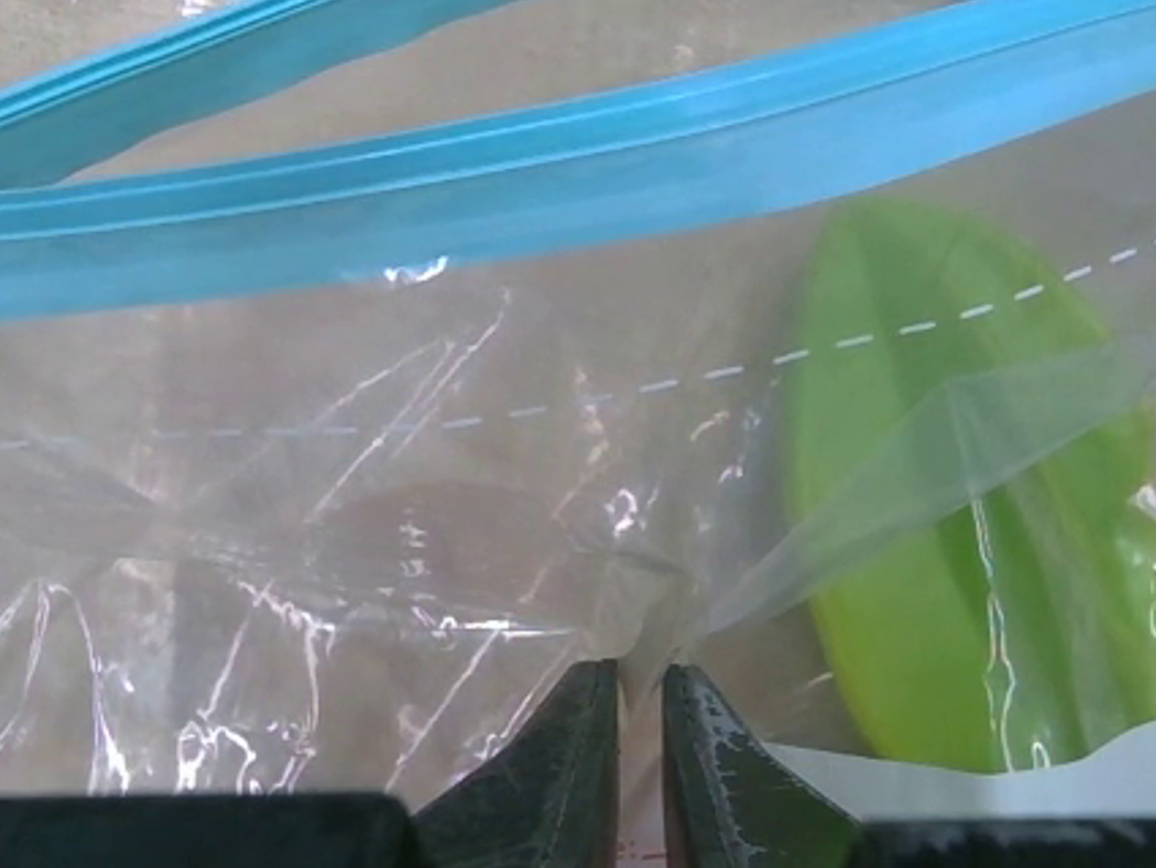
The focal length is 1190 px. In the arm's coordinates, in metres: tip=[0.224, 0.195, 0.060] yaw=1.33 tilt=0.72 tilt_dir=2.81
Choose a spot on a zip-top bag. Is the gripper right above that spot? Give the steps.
Zip-top bag: pixel (300, 507)
Spot straight below the gripper: (612, 592)
Gap right in the picture ~ -0.051 m
Gap up in the picture ~ 0.015 m
Picture right, in the arm's axes = (cos(yaw), sin(yaw)) = (cos(1.33), sin(1.33)) = (0.238, 0.971)
Picture up, in the arm's axes = (-sin(yaw), cos(yaw)) = (-0.971, 0.238)
Move = gap right * picture right + gap up * picture up = -0.051 * (0.238, 0.971) + 0.015 * (-0.971, 0.238) = (-0.027, -0.046) m
New position = tip + move = (0.224, 0.195) + (-0.027, -0.046) = (0.197, 0.149) m
Distance to move = sqrt((-0.027)**2 + (-0.046)**2) = 0.053 m
Lined up (within 0.02 m)? 0.053 >= 0.02, so no
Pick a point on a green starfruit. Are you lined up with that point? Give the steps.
Green starfruit: pixel (966, 507)
Spot straight below the gripper: (612, 592)
Gap right in the picture ~ 0.047 m
Gap up in the picture ~ 0.019 m
Picture right, in the arm's axes = (cos(yaw), sin(yaw)) = (cos(1.33), sin(1.33)) = (0.238, 0.971)
Picture up, in the arm's axes = (-sin(yaw), cos(yaw)) = (-0.971, 0.238)
Move = gap right * picture right + gap up * picture up = 0.047 * (0.238, 0.971) + 0.019 * (-0.971, 0.238) = (-0.007, 0.050) m
New position = tip + move = (0.224, 0.195) + (-0.007, 0.050) = (0.217, 0.245) m
Distance to move = sqrt((-0.007)**2 + 0.050**2) = 0.050 m
Lined up (within 0.02 m)? 0.050 >= 0.02, so no
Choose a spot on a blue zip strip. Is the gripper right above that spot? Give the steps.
Blue zip strip: pixel (572, 126)
Spot straight below the gripper: (612, 592)
Gap right in the picture ~ -0.010 m
Gap up in the picture ~ 0.056 m
Picture right, in the arm's axes = (cos(yaw), sin(yaw)) = (cos(1.33), sin(1.33)) = (0.238, 0.971)
Picture up, in the arm's axes = (-sin(yaw), cos(yaw)) = (-0.971, 0.238)
Move = gap right * picture right + gap up * picture up = -0.010 * (0.238, 0.971) + 0.056 * (-0.971, 0.238) = (-0.057, 0.004) m
New position = tip + move = (0.224, 0.195) + (-0.057, 0.004) = (0.167, 0.199) m
Distance to move = sqrt((-0.057)**2 + 0.004**2) = 0.057 m
Lined up (within 0.02 m)? 0.057 >= 0.02, so no
